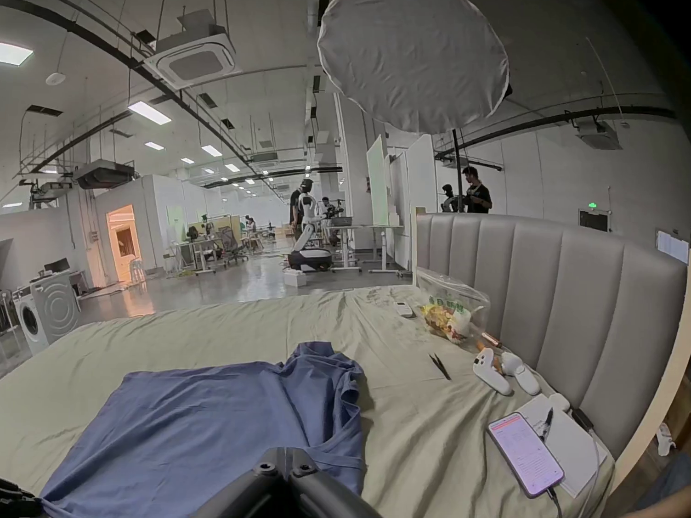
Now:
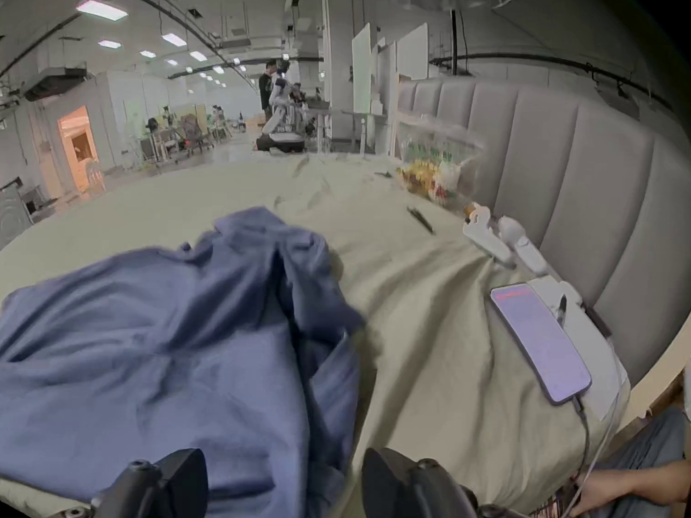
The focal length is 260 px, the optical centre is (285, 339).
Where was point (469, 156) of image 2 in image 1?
[477, 306]
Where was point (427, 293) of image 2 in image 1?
[442, 438]
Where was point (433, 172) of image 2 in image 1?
[449, 319]
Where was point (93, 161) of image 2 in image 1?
[136, 260]
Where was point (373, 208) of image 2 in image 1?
[403, 360]
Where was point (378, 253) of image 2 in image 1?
[408, 408]
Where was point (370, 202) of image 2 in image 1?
[400, 353]
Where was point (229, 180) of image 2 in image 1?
[283, 325]
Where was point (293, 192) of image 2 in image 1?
[340, 345]
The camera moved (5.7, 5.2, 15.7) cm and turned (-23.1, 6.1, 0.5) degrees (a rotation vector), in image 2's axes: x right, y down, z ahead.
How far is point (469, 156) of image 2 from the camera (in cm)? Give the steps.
Match in image 1: (477, 306)
Lens distortion: too large to triangulate
Depth by eye ≈ 31.7 cm
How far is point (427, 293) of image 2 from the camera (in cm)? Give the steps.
Match in image 1: (442, 438)
Lens distortion: too large to triangulate
Depth by eye ≈ 25.9 cm
